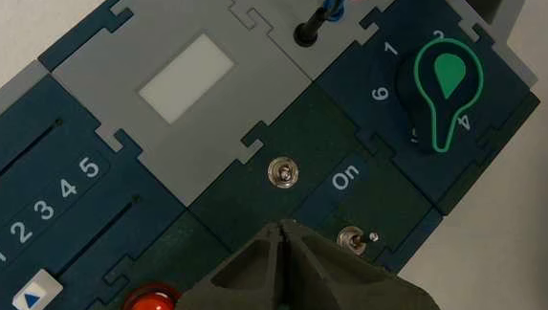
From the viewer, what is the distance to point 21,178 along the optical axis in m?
0.198

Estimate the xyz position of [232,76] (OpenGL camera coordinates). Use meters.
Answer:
(-0.023, 0.043, -0.228)

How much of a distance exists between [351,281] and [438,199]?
0.170 meters

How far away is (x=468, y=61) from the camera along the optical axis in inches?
9.24

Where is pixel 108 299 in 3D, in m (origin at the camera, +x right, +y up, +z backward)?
(-0.082, -0.072, -0.199)

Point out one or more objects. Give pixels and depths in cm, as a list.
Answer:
- green-edged knob [449,90]: 22.9 cm

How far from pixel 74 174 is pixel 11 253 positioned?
47mm

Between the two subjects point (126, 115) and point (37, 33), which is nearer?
point (126, 115)

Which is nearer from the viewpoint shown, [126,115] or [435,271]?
[126,115]

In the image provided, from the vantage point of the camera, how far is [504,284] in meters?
0.340

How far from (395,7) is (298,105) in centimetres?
8.7

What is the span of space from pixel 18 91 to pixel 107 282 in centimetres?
10.7

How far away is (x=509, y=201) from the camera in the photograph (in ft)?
1.149

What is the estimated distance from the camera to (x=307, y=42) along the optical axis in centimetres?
23.7

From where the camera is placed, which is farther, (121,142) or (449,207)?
(449,207)

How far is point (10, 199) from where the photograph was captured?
196 mm

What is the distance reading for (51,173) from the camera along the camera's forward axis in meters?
0.201

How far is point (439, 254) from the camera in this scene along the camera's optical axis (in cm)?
33.2
